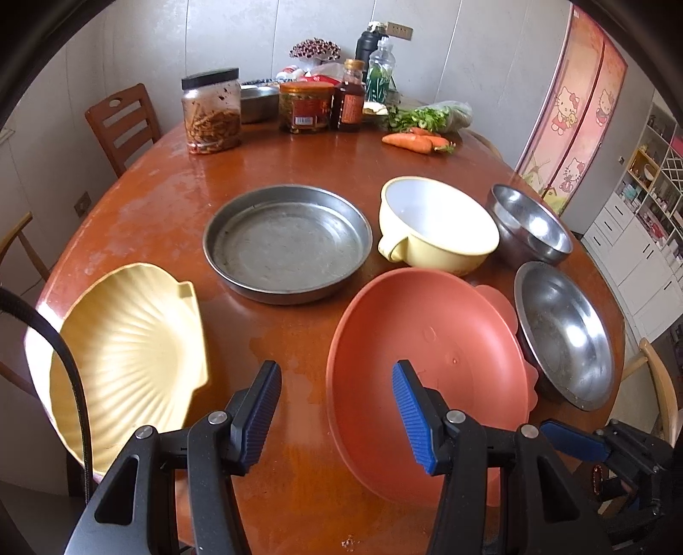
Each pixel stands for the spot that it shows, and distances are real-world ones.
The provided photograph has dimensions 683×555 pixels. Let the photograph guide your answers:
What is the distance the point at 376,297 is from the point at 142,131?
1285 mm

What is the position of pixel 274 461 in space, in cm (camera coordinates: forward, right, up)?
(12.3, -3.6, -9.2)

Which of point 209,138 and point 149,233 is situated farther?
point 209,138

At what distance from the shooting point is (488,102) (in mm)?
950

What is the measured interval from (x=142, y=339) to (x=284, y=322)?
0.107 m

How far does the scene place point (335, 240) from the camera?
0.231 m

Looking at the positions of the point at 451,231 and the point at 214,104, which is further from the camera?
the point at 214,104

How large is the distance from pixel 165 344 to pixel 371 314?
0.140 metres

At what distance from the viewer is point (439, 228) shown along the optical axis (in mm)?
252

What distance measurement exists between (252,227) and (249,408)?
188 mm

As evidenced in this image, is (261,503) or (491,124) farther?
(491,124)

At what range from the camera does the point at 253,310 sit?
0.180m

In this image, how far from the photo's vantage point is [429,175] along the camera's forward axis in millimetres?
355

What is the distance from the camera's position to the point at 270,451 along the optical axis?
0.126 metres

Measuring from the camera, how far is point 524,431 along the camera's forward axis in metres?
0.061

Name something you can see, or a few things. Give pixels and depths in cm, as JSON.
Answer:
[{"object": "orange plate", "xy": [427, 376], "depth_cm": 15.9}]

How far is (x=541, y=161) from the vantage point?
126.0 cm

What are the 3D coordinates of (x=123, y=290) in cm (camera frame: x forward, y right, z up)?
(15.4, -16.9, 0.6)
